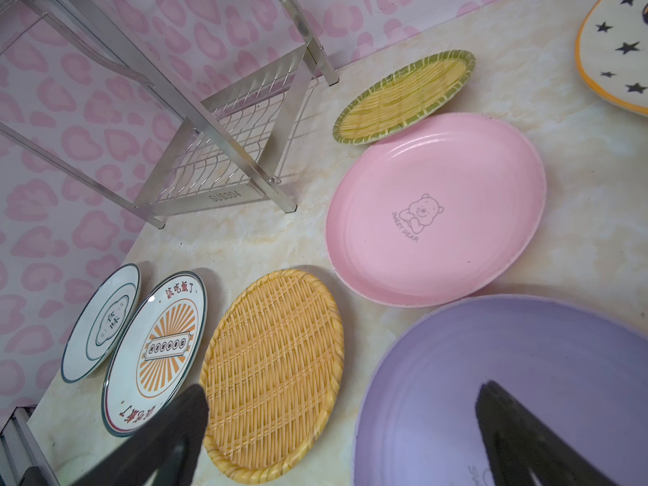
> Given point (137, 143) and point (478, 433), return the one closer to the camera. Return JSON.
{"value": "point (478, 433)"}
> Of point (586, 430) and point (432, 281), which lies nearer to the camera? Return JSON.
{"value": "point (586, 430)"}
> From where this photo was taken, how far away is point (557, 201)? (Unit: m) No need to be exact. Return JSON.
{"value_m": 0.21}
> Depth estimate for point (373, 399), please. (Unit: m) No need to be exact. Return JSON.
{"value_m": 0.20}
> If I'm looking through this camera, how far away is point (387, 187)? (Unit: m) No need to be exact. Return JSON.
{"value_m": 0.31}
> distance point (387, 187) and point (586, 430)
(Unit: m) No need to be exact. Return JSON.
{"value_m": 0.24}
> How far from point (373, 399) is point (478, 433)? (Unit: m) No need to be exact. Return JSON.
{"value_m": 0.07}
